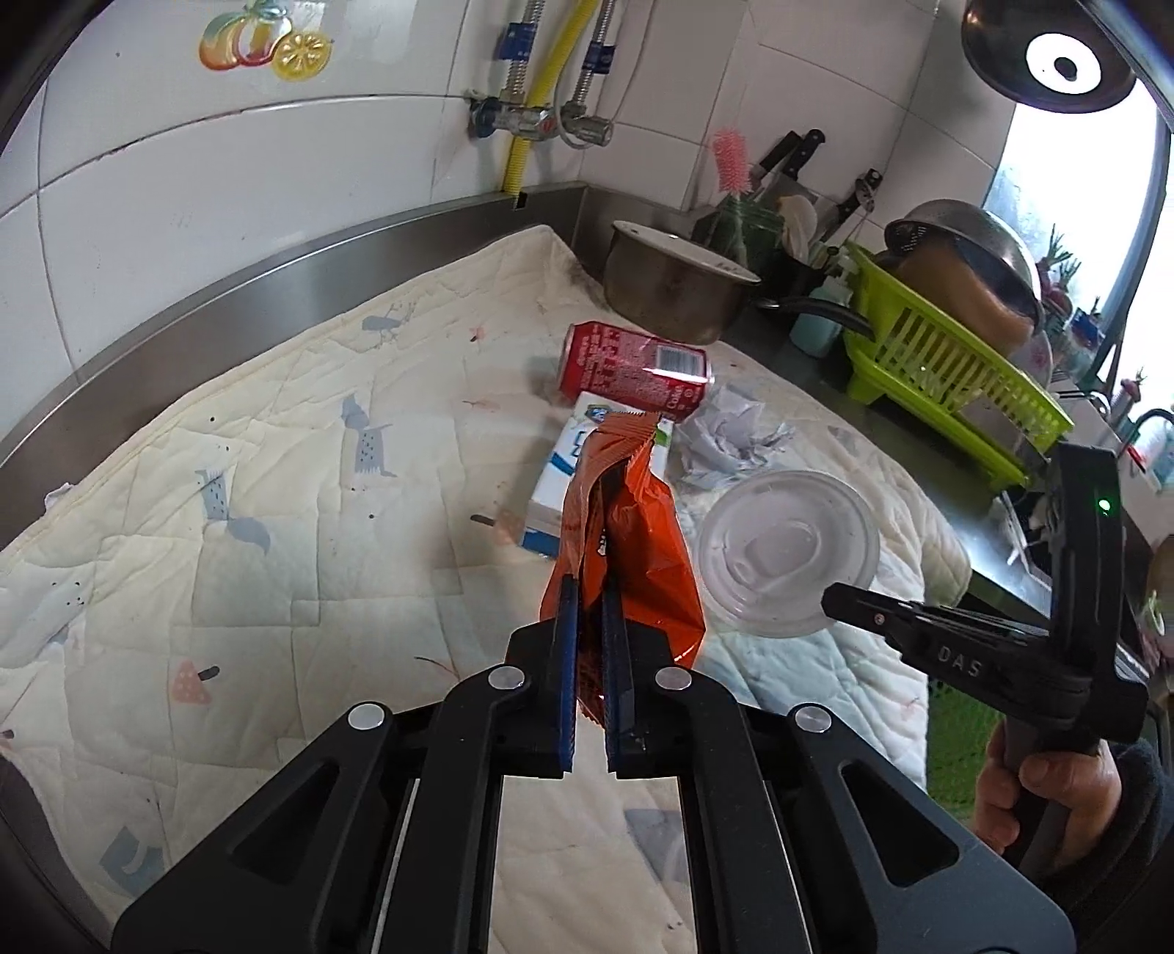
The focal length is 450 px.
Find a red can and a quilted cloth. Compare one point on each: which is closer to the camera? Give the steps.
Red can: at (637, 369), depth ≈ 31.3 cm
Quilted cloth: at (283, 555), depth ≈ 20.5 cm
Depths: 20.5 < 31.3
Closer: quilted cloth
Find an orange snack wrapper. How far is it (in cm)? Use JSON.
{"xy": [646, 555], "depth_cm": 11.3}
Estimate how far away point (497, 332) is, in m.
0.411
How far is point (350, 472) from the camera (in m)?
0.256
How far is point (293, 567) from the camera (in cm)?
20.3
